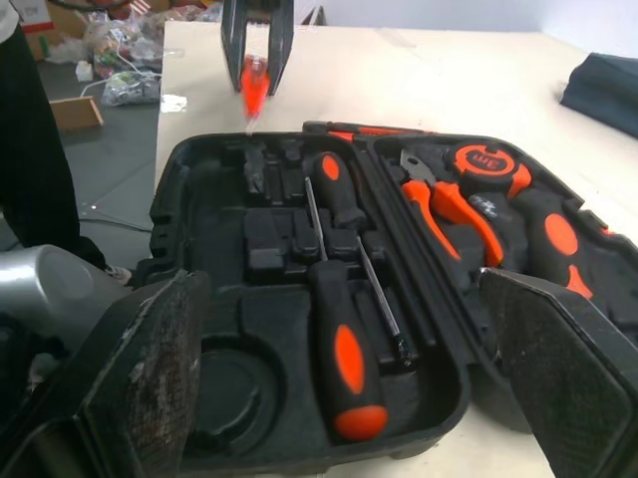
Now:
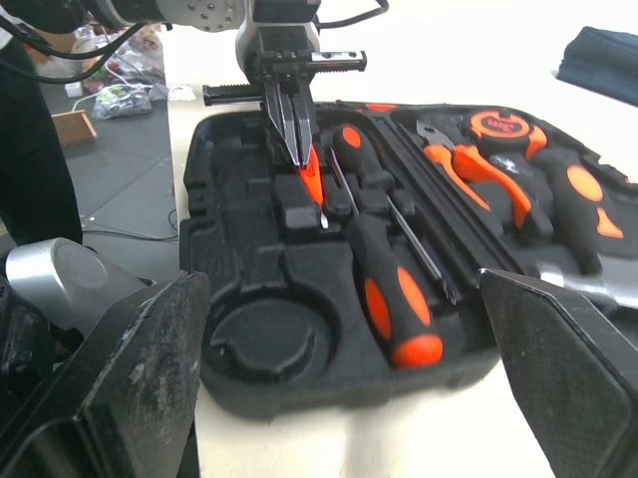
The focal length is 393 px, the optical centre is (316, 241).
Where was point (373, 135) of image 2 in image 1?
[354, 166]
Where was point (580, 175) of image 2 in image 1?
[558, 224]
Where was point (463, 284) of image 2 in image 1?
[420, 341]
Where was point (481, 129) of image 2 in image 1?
[465, 165]
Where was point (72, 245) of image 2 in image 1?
[59, 253]
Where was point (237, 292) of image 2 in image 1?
hidden
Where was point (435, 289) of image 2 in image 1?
[392, 345]
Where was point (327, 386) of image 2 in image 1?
[257, 460]
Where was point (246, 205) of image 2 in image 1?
[216, 238]
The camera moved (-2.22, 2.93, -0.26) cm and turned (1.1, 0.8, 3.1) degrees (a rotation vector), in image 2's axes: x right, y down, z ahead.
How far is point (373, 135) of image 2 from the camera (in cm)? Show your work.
In image 1: (354, 166)
Lens distortion: small
With the camera's turn undone = (354, 166) rotated by (-1.1, -0.8, -3.1) degrees = (344, 172)
Disparity in y = 172 - 135 = 37 px
Pixels from centre = 172 - 241 = -69 px
Depth = (focal length * move down - pixels from centre * move ahead) / disparity = (393 * 2.93 - (-69) * (-0.26)) / 37 = (1151.49 - 17.94) / 37 = 1133.55 / 37 = 30.6 cm
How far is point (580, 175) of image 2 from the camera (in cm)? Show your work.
In image 1: (558, 224)
Lens distortion: small
With the camera's turn undone = (558, 224) rotated by (-1.1, -0.8, -3.1) degrees = (549, 219)
Disparity in y = 219 - 175 = 44 px
Pixels from centre = 219 - 241 = -22 px
Depth = (focal length * move down - pixels from centre * move ahead) / disparity = (393 * 2.93 - (-22) * (-0.26)) / 44 = (1151.49 - 5.72) / 44 = 1145.77 / 44 = 26.0 cm
